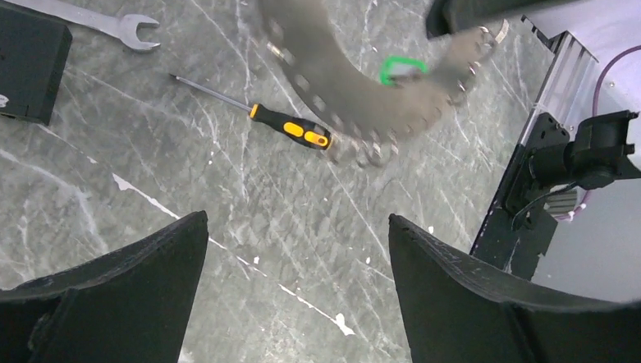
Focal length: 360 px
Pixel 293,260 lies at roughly 0.417m from the camera.
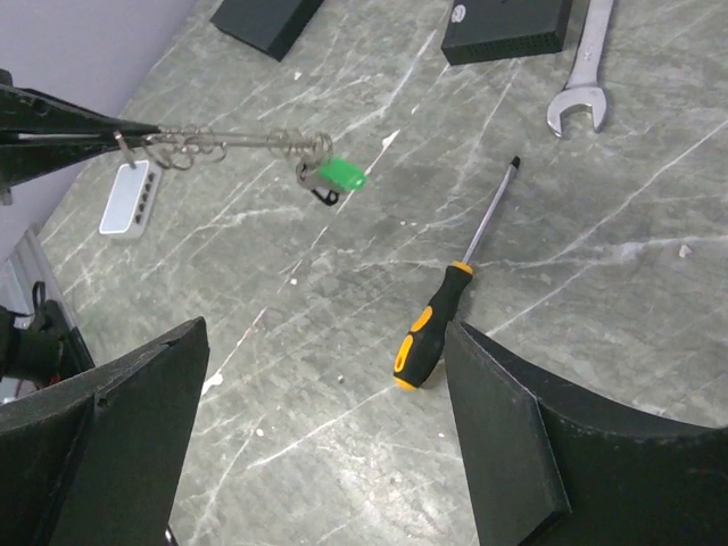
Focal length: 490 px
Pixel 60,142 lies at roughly 0.255m from the camera.
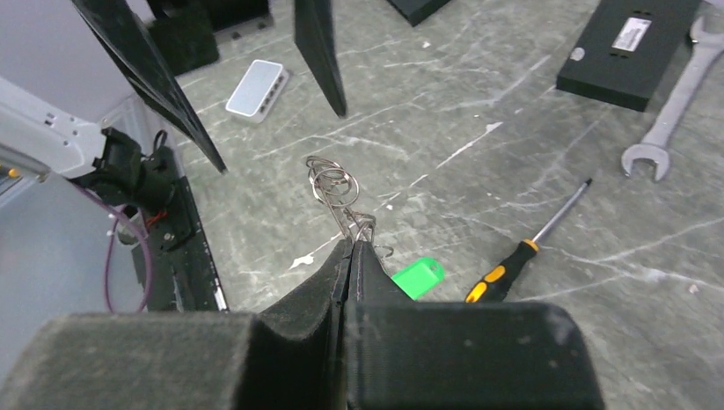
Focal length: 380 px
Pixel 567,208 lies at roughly 0.409m from the camera.
